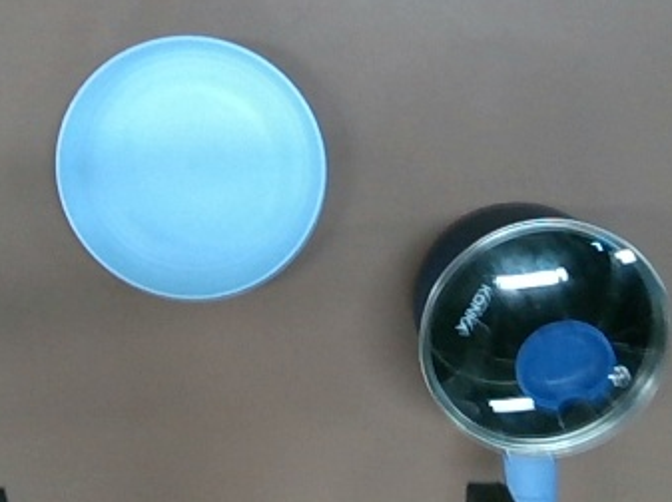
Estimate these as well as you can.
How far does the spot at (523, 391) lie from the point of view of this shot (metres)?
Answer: 0.558 metres
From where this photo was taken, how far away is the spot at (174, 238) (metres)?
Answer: 0.599 metres
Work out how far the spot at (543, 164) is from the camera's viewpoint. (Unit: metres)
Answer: 0.597 metres
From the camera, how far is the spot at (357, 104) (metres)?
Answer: 0.583 metres
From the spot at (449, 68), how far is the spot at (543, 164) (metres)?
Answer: 0.103 metres
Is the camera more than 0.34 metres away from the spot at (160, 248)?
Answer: yes
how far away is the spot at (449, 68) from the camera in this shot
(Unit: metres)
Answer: 0.578 metres
